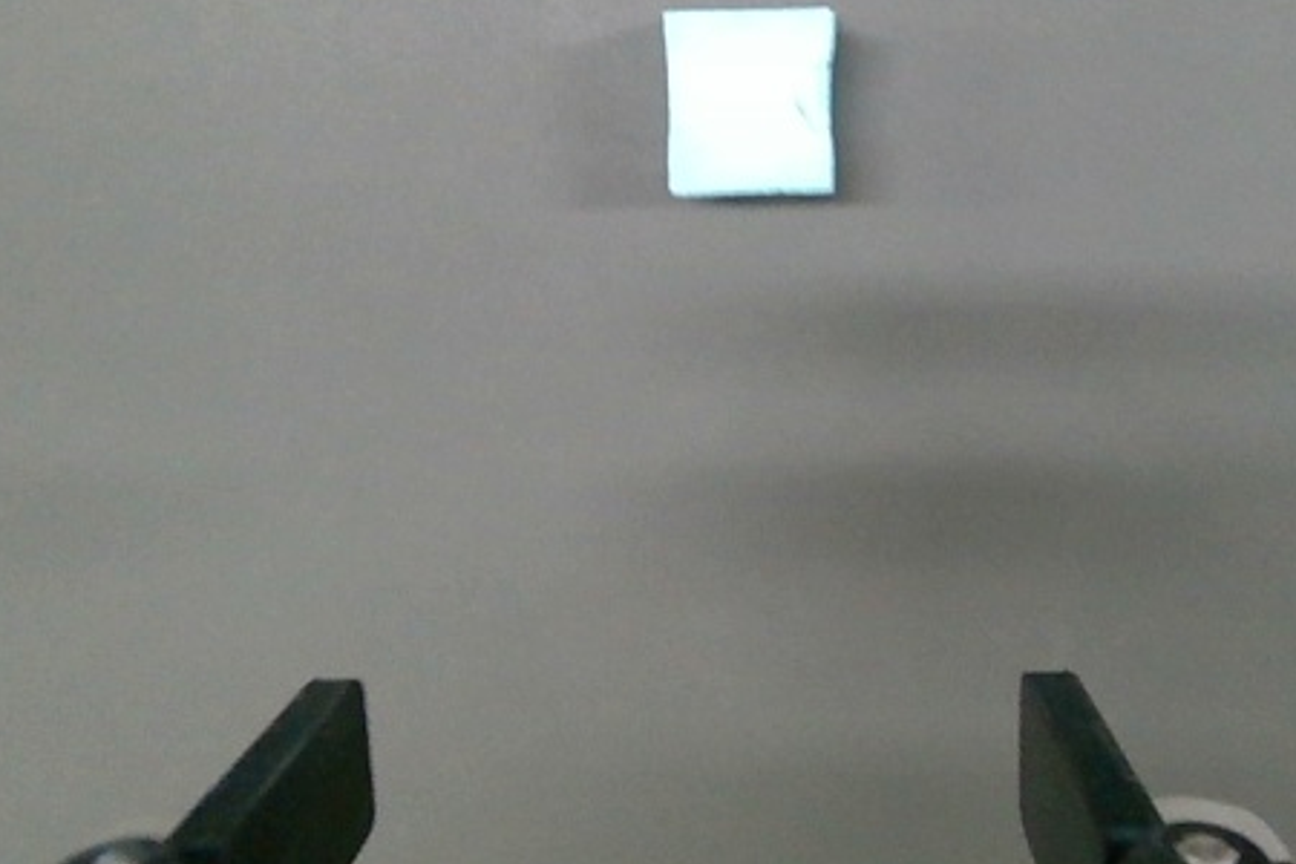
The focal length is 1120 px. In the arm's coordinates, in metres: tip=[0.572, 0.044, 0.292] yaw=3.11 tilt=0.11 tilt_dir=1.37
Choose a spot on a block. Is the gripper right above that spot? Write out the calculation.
Block: pixel (744, 70)
Going straight down, the gripper lands at: (757, 330)
Gap right in the image ≈ 0.001 m
Gap up in the image ≈ 0.103 m
Image right, in the arm's axes = (cos(yaw), sin(yaw)) = (cos(3.11), sin(3.11)) = (-1.000, 0.032)
Image up, in the arm's axes = (-sin(yaw), cos(yaw)) = (-0.032, -1.000)
Move = gap right · image right + gap up · image up = 0.001 · (-1.000, 0.032) + 0.103 · (-0.032, -1.000) = (-0.004, -0.103) m
Goal = tip + move = (0.572, 0.044) + (-0.004, -0.103) = (0.568, -0.059) m
Distance to move = √((-0.004)² + (-0.103)²) = 0.103 m
Lined up (within 0.02 m)? 0.103 ≥ 0.02, so no
